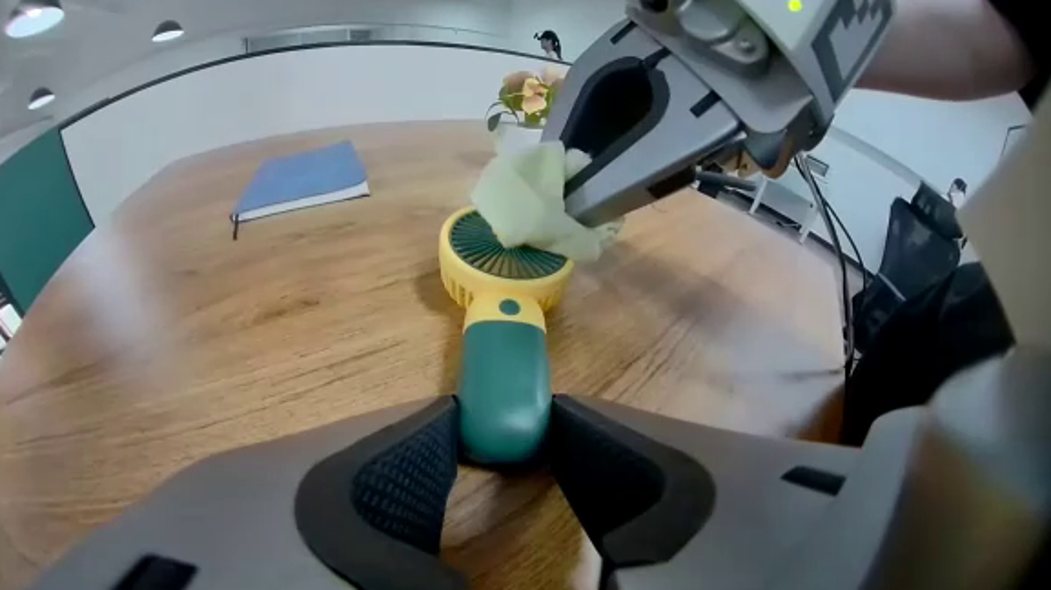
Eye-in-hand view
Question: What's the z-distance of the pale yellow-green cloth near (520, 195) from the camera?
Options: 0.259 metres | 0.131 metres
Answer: 0.131 metres

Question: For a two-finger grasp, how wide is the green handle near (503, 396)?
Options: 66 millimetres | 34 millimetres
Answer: 34 millimetres

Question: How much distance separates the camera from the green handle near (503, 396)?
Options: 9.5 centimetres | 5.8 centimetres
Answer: 9.5 centimetres

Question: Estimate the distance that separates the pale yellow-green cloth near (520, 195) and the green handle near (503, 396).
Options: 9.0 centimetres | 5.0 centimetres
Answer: 9.0 centimetres

